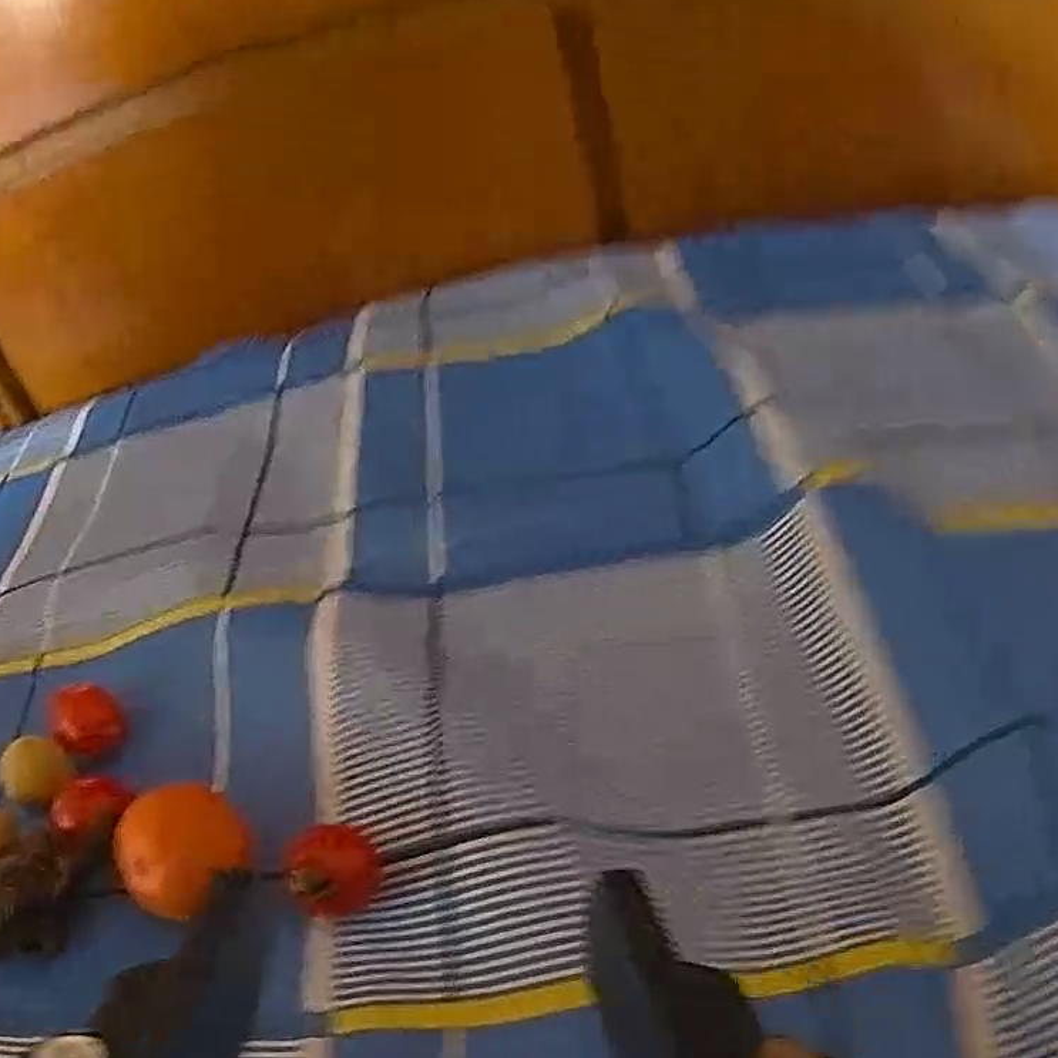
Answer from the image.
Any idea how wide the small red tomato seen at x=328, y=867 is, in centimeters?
2.6 centimeters
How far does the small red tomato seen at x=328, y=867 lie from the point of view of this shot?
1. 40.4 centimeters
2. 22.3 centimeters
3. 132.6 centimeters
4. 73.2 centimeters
2
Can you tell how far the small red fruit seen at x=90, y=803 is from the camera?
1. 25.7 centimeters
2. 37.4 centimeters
1
